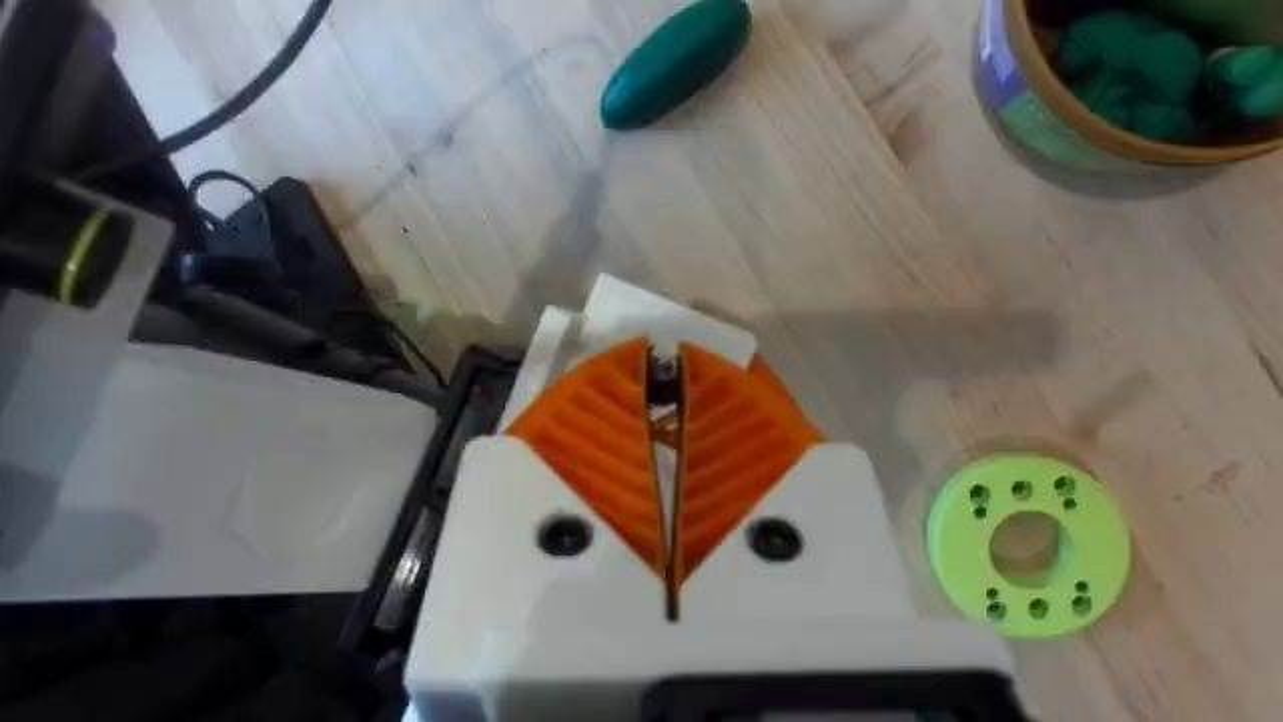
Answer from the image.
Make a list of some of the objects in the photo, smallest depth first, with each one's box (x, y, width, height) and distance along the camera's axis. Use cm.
lime green plastic ring: [56, 209, 54, 96]; 13.1 cm
green object in container: [1056, 10, 147, 132]; 29.7 cm
lime green plastic ring: [926, 453, 205, 185]; 34.8 cm
dark green oblong object: [599, 0, 153, 130]; 35.7 cm

